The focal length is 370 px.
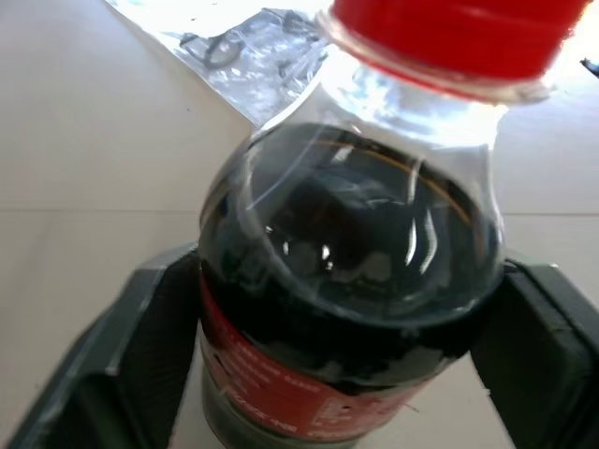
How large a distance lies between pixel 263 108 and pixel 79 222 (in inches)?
5.98

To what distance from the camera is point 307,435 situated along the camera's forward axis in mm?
77

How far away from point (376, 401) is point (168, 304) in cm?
4.3

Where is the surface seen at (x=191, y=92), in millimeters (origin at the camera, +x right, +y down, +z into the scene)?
(-80, -104, 289)

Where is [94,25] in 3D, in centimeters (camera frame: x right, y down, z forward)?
(-19.0, -19.0, 35.0)

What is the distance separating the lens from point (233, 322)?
6.5 centimetres

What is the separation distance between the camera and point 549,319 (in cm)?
6.2

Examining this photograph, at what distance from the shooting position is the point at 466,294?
0.07 m

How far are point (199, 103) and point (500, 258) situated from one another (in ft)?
0.83

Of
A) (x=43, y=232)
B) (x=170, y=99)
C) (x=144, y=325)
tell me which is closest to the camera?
(x=144, y=325)

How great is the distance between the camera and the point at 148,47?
33.1 centimetres

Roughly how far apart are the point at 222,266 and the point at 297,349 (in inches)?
0.76

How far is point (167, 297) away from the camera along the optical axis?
0.07m

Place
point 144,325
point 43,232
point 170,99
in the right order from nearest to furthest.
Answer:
point 144,325
point 43,232
point 170,99

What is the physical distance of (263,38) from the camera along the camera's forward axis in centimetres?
32.3

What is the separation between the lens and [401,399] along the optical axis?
0.229 feet

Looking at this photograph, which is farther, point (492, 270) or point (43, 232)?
point (43, 232)

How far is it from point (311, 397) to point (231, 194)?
0.131 feet

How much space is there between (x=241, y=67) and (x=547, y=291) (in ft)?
0.96

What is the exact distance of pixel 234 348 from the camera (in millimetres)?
67

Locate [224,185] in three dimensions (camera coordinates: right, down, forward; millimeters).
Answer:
(-14, -8, 73)

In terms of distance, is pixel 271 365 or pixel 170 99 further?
pixel 170 99
